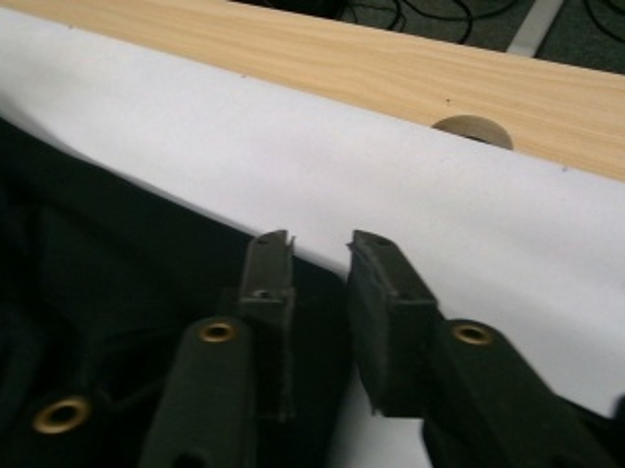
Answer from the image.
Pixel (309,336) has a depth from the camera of 18cm.
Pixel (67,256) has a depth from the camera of 21cm.
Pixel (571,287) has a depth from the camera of 18cm.
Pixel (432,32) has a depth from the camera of 132cm.
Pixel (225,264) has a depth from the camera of 20cm.
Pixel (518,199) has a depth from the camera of 21cm.
